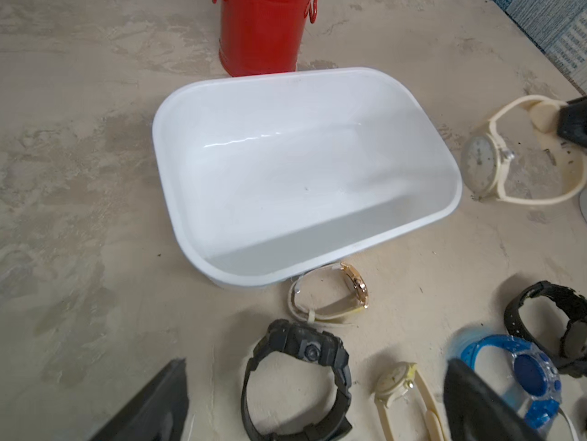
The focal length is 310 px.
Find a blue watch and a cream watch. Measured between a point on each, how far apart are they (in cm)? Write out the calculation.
Blue watch: pixel (535, 370), depth ≈ 24.7 cm
Cream watch: pixel (333, 313), depth ≈ 25.1 cm
Gap in the image plane ≈ 16.8 cm
Depth gap = 25.1 - 24.7 = 0.4 cm
Distance = sqrt(gap in the image plane^2 + depth gap^2) = sqrt(16.8^2 + 0.4^2) = 16.8 cm
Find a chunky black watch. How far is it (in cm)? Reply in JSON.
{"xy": [291, 338], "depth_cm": 19.2}
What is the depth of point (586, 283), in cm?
34.1
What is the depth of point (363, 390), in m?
0.231
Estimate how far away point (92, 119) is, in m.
0.278
